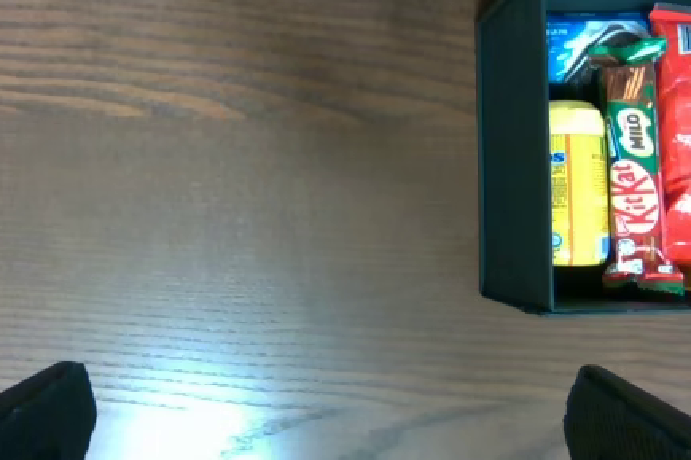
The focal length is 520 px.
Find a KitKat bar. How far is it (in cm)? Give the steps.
Pixel: (642, 268)
Endpoints: (628, 46), (643, 288)
Size in pixels = √((643 - 628)² + (288 - 46)²) = 242 px
Real size ≈ 13.6 cm
Depth = focal length × real size / size in pixels = 520 × 13.6 / 242 = 29.2 cm
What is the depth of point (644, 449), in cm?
7.3
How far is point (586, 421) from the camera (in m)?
0.088
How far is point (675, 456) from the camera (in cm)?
6.6
